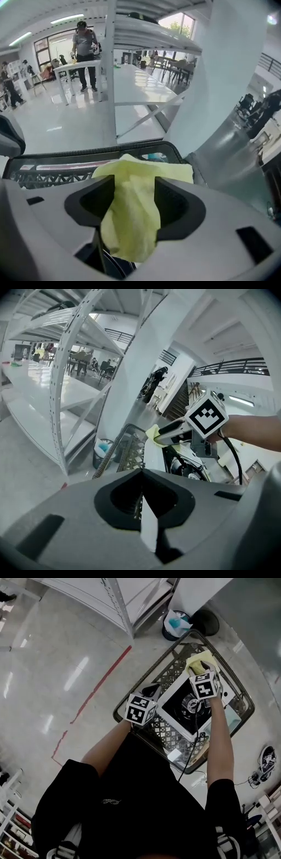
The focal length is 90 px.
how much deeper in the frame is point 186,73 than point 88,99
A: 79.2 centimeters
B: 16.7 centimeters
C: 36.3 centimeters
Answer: A
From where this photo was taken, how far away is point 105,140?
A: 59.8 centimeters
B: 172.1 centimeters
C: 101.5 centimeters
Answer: C
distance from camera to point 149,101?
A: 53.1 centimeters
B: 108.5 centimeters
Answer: A
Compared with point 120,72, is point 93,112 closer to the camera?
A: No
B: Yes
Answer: A
